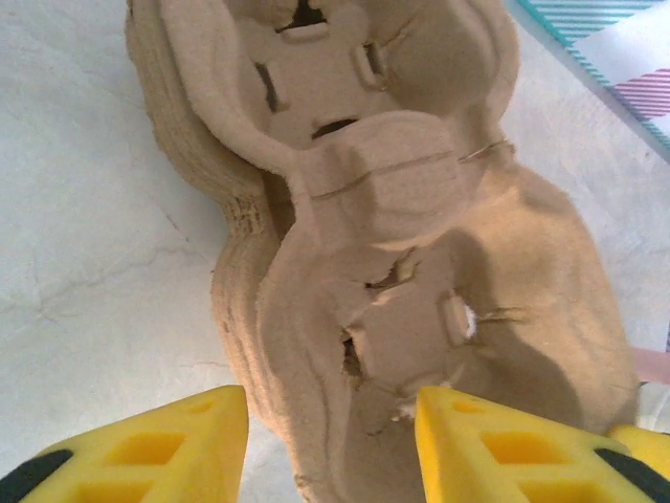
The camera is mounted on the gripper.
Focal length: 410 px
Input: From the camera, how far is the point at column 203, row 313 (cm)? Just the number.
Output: 21.5
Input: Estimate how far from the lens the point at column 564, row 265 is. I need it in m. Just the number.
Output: 0.119
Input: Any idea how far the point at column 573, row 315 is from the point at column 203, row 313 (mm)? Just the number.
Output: 167
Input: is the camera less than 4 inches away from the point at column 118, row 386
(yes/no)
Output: No.
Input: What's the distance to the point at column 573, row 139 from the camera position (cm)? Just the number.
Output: 39.4
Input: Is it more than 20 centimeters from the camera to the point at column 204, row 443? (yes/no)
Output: No.
